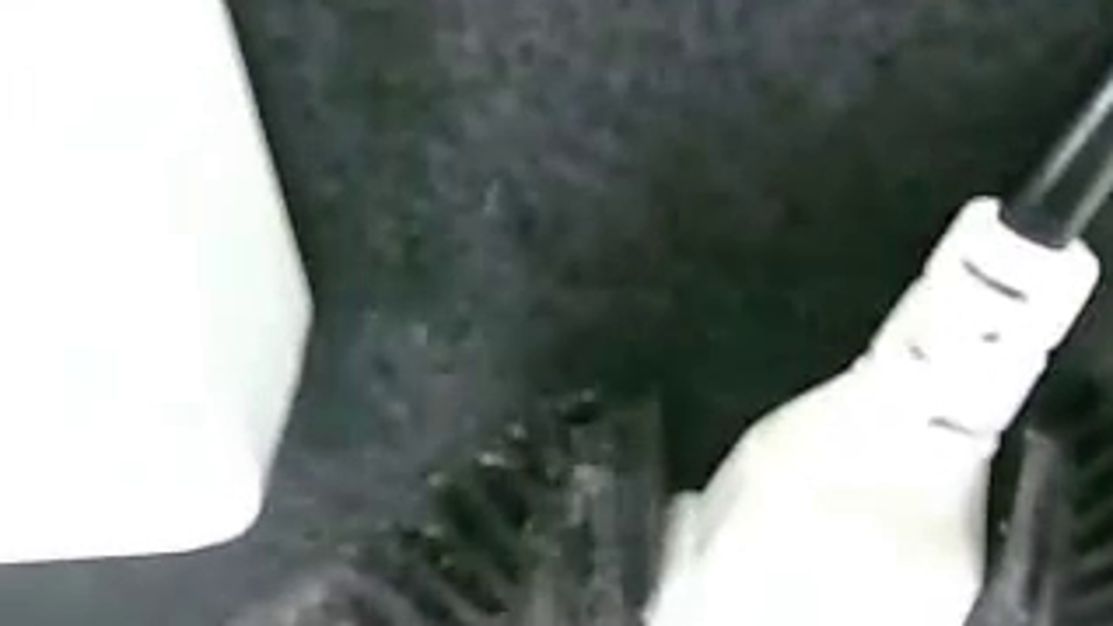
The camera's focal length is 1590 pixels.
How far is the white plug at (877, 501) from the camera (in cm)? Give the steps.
Real span ≈ 1.8 cm
Endpoints: (732, 452), (980, 537)
Span in the image = √((980 − 732)² + (537 − 452)²) = 262 px
Distance = focal length × real span ÷ span in the image = 1590 × 1.8 ÷ 262 = 10.9 cm
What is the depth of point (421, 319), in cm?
10.1
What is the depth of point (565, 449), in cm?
10.5
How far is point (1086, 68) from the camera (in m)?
0.090
